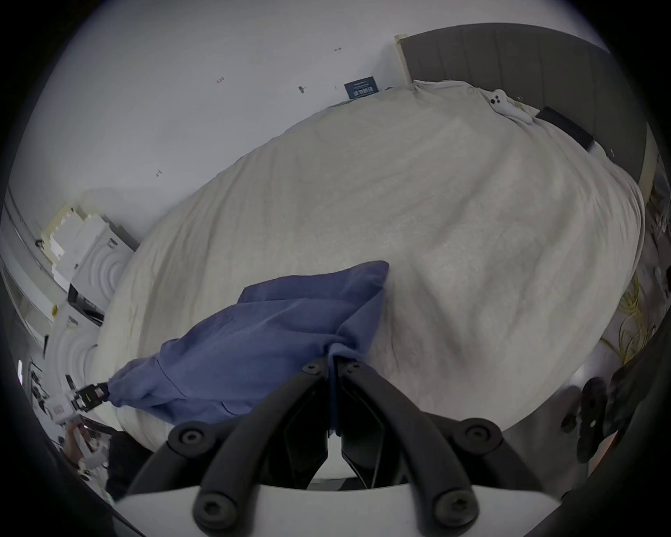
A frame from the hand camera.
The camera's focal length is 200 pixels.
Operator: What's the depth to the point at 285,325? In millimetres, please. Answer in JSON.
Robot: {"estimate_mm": 160}
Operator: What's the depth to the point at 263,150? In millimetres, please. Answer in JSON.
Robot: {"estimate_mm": 693}
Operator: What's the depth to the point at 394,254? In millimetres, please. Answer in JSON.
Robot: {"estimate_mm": 186}
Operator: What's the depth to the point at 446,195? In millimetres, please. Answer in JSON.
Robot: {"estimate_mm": 203}
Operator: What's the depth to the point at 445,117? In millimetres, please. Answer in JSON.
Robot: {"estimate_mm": 319}
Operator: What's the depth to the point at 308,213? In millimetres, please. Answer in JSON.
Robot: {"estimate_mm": 275}
